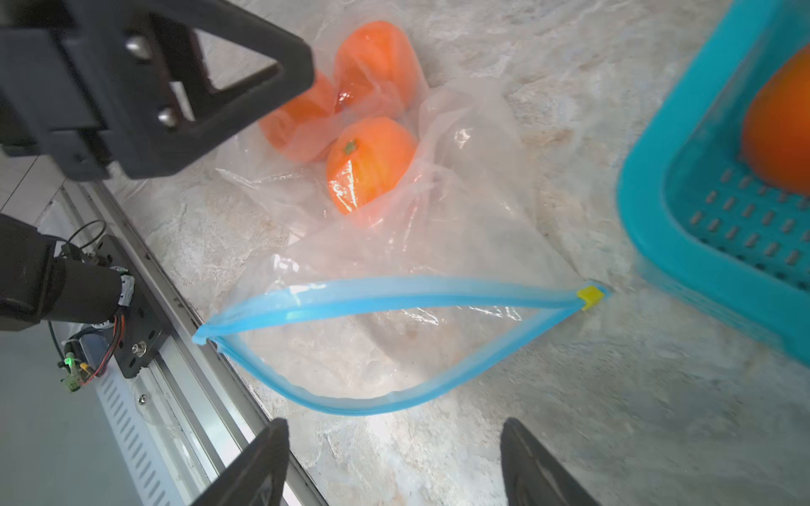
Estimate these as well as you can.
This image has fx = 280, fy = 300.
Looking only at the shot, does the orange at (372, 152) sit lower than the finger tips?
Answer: no
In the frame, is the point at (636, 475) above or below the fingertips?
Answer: below
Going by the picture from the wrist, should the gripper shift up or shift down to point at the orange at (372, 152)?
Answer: up
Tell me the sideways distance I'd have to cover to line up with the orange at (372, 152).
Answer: 0.017 meters to the left
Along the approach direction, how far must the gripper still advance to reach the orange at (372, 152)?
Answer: 0.162 meters
